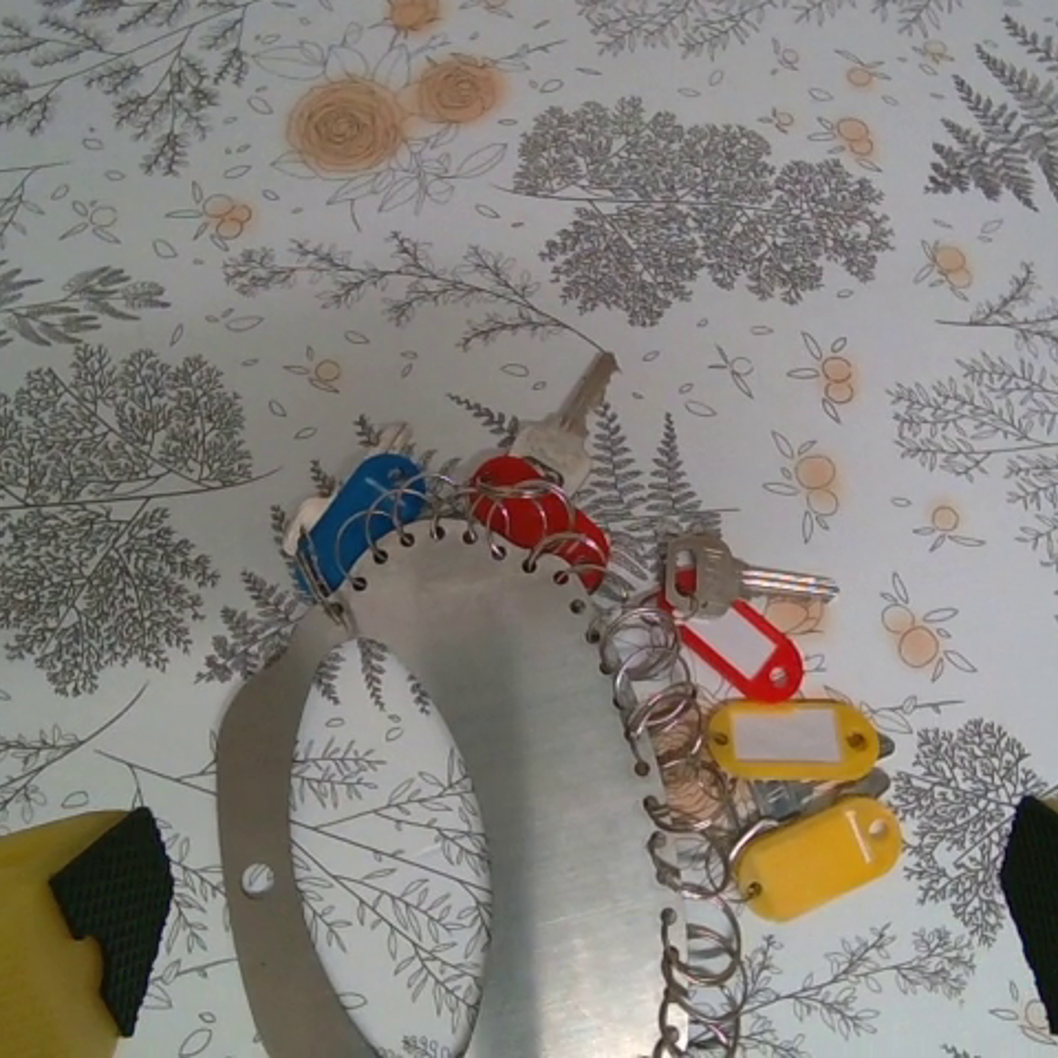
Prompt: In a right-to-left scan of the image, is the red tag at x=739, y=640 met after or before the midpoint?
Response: before

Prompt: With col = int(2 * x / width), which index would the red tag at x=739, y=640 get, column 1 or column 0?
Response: column 1

